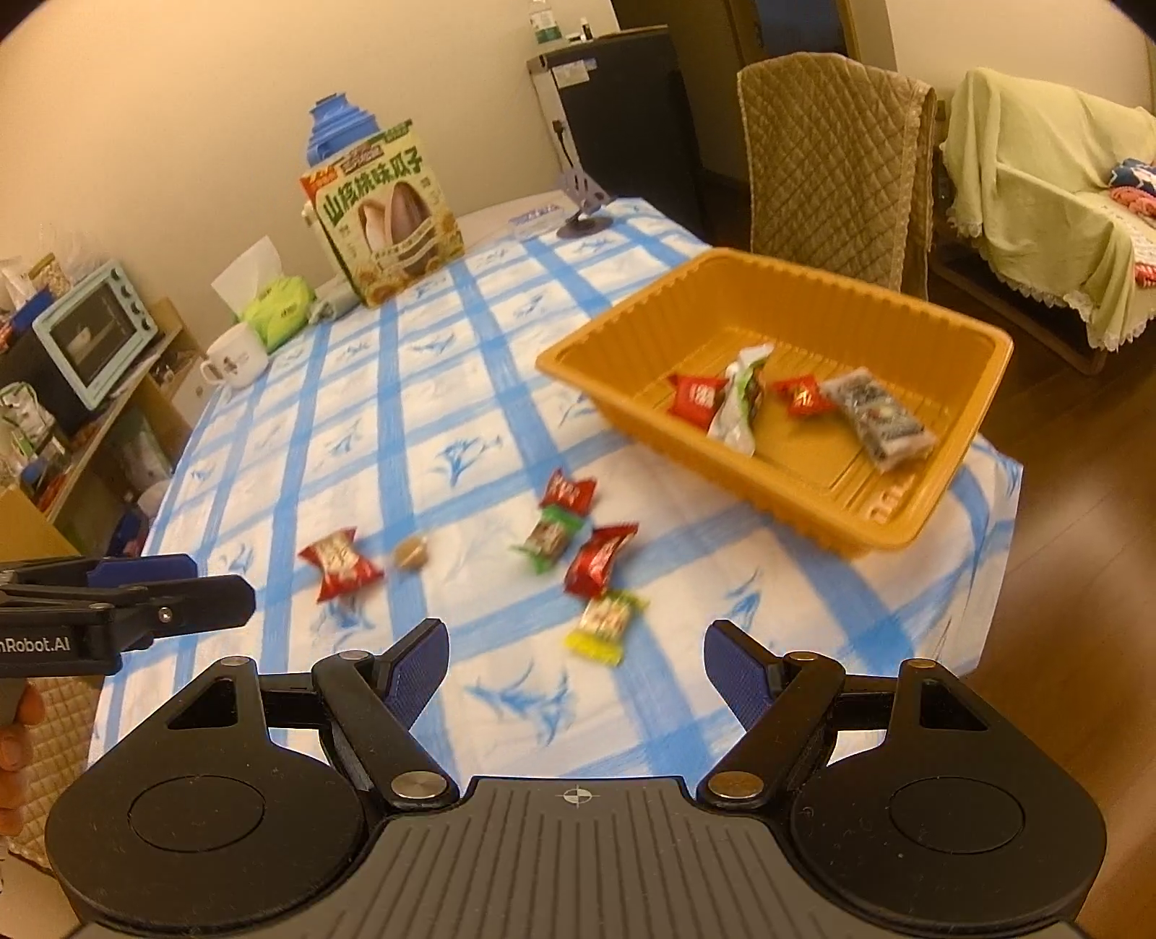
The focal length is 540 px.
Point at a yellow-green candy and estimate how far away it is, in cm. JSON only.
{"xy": [605, 625], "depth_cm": 27.6}
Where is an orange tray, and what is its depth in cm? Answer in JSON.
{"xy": [933, 499], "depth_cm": 20.7}
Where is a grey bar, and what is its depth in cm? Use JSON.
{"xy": [882, 420], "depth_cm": 29.9}
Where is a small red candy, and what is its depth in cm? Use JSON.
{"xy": [803, 396], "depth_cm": 33.6}
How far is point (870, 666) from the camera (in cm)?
22.8
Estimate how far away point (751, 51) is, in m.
1.90
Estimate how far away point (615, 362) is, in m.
0.40
